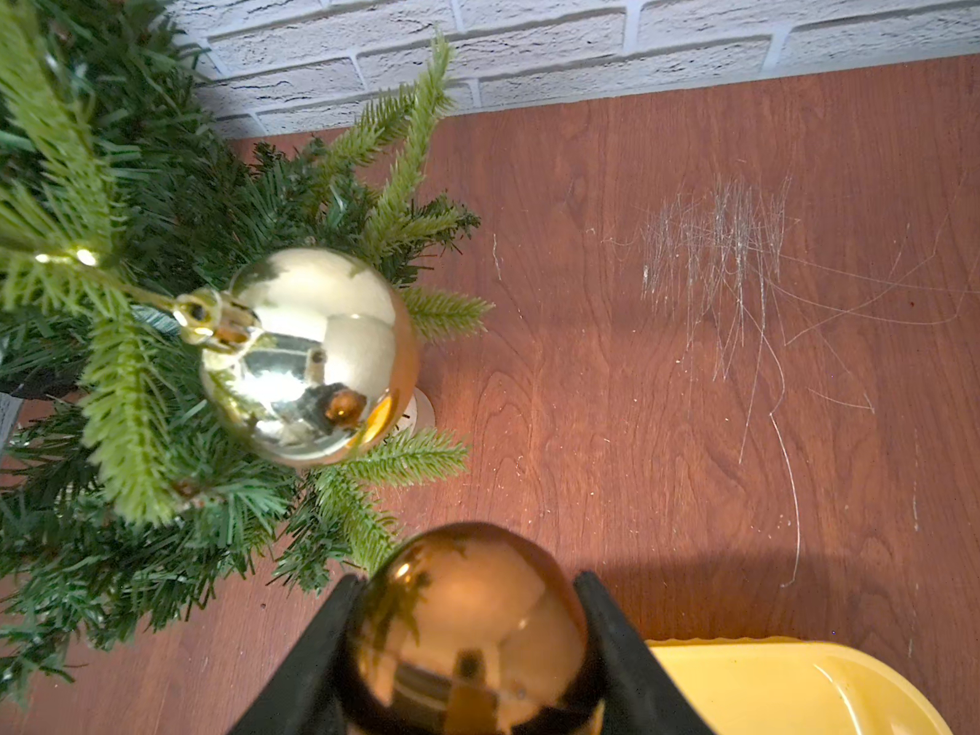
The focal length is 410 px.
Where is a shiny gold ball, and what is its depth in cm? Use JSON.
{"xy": [509, 619], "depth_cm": 6.6}
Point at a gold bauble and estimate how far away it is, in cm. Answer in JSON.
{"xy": [308, 357], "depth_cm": 9.8}
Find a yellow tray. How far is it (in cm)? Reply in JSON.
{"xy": [780, 687], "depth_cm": 27.3}
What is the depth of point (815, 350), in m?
0.325
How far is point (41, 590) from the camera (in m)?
0.128
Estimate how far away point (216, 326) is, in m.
0.087
